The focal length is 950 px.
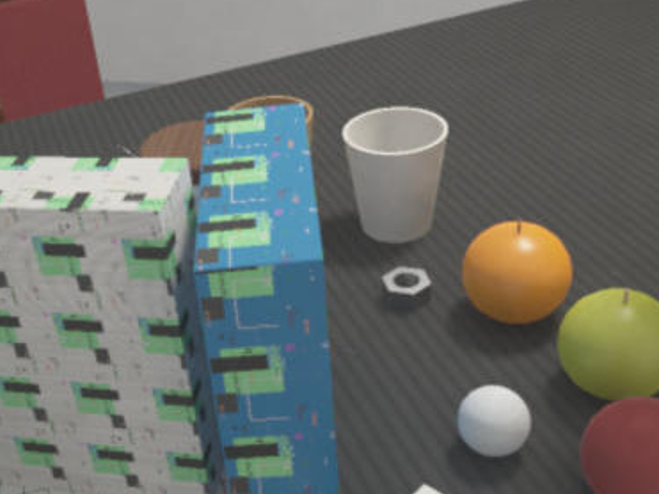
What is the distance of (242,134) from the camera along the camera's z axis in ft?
1.85

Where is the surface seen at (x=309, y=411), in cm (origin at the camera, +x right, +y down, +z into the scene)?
(-1.0, 8.6, 50.2)

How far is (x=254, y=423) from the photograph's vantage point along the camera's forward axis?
50.4cm

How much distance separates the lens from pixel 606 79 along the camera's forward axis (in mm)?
1053

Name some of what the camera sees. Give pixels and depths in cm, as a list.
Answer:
- box (59,318): 51.0 cm
- ball (494,422): 58.3 cm

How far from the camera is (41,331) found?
1.697 ft

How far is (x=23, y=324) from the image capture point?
1.694ft

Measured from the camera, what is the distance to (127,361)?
52.0cm

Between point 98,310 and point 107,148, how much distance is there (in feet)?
1.73

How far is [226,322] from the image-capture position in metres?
0.47

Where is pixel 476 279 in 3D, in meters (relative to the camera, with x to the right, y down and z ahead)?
(0.102, 0.023, 0.691)

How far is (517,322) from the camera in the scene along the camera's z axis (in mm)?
700
